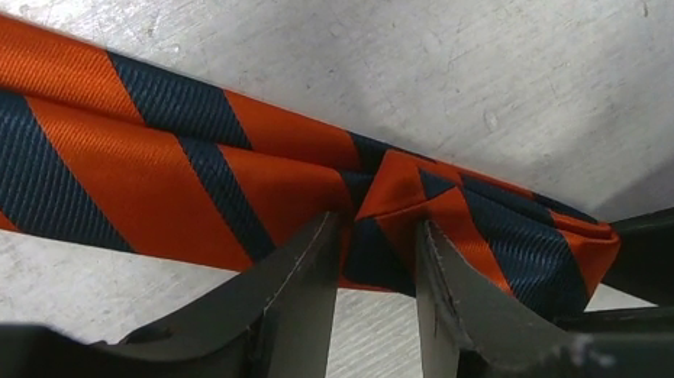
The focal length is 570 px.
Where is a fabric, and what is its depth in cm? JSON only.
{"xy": [70, 141], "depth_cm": 12.3}
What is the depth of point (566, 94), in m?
0.17
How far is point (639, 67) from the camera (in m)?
0.17
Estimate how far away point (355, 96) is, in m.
0.15
